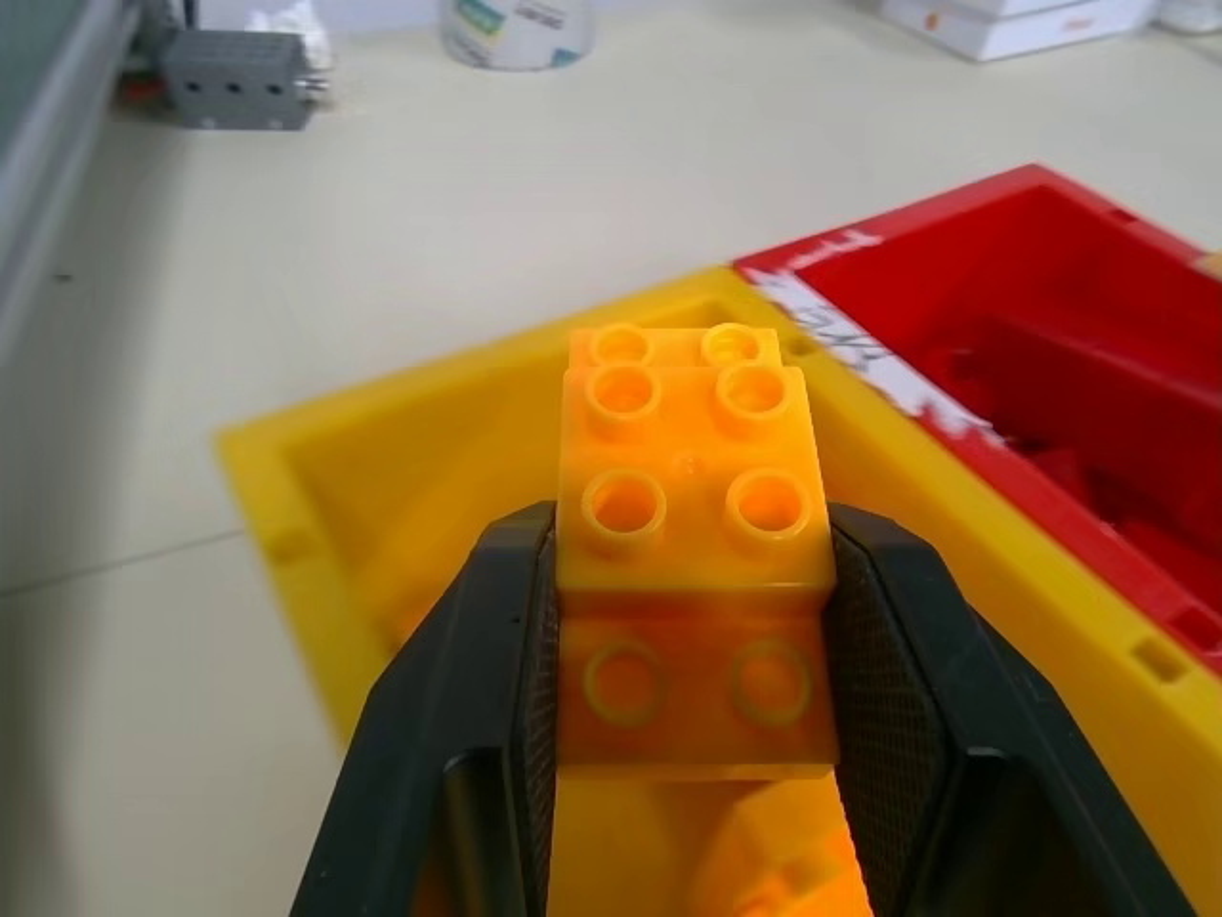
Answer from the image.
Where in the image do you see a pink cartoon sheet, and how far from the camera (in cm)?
Pink cartoon sheet not found.
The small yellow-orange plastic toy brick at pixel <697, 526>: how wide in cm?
3.2
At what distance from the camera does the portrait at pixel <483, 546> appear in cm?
No portrait visible.
